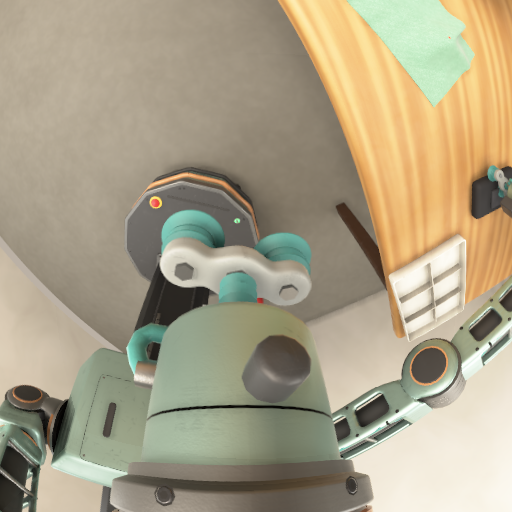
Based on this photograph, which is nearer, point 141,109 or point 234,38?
point 234,38

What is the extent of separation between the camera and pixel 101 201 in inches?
43.54

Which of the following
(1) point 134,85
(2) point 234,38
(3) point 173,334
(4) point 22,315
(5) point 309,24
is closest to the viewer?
(3) point 173,334

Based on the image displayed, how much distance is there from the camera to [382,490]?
72.1 cm

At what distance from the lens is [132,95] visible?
837 millimetres

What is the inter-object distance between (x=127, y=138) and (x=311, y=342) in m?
1.174

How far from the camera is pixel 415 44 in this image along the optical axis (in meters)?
0.237

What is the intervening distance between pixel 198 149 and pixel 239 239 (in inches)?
16.78

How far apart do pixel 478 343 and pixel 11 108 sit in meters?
1.841

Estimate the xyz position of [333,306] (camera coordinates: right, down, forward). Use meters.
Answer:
(0.510, 0.332, 1.625)

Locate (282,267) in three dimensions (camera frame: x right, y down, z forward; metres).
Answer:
(0.012, 0.005, 0.115)

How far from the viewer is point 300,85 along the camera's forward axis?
2.841 feet

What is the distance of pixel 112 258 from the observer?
4.300 feet

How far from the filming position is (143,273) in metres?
1.061

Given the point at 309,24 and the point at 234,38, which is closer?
the point at 309,24

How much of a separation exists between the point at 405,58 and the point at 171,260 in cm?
41.9

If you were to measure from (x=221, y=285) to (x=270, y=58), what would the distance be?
104.1 cm

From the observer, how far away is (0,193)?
0.979m

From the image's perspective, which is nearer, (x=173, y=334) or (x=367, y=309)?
(x=173, y=334)

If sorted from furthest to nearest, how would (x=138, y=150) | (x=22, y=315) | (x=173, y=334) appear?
1. (x=22, y=315)
2. (x=138, y=150)
3. (x=173, y=334)

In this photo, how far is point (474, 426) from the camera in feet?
2.286

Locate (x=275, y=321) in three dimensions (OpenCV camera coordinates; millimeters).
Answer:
(5, 17, 65)

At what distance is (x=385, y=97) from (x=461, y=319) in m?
1.406
